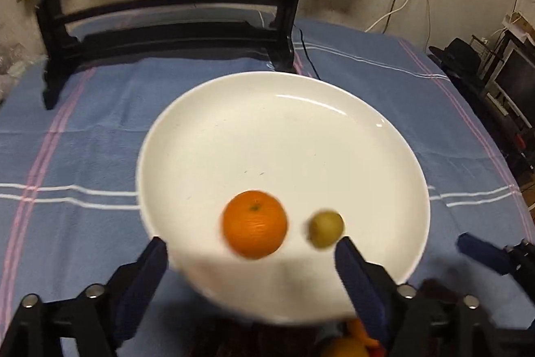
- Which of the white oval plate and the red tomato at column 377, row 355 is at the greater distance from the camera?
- My answer is the white oval plate.
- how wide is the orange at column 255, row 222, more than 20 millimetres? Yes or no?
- Yes
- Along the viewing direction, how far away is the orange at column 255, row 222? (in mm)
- About 152 millimetres from the camera.
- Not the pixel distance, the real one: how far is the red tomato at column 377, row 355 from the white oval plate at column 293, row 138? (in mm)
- 210 millimetres
